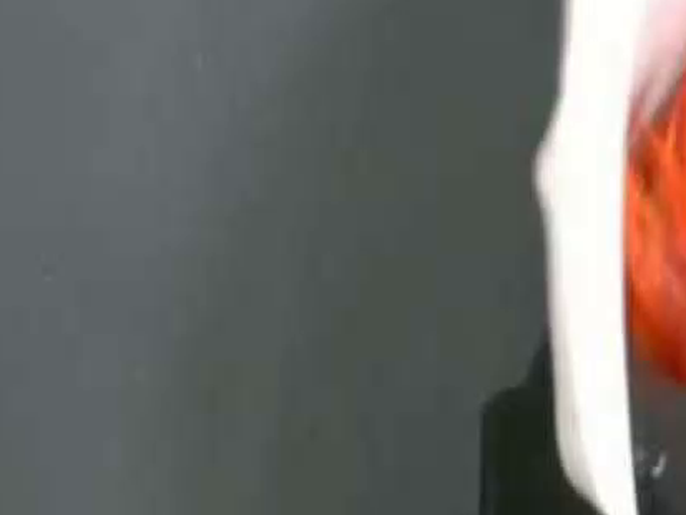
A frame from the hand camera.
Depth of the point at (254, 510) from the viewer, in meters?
Seen from the camera, the point at (254, 510) lies at a depth of 0.166 m.
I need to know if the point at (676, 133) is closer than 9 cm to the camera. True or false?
false
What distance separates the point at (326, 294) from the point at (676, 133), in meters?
In the real scene, the point at (326, 294) and the point at (676, 133) are separated by 0.080 m, point to point.
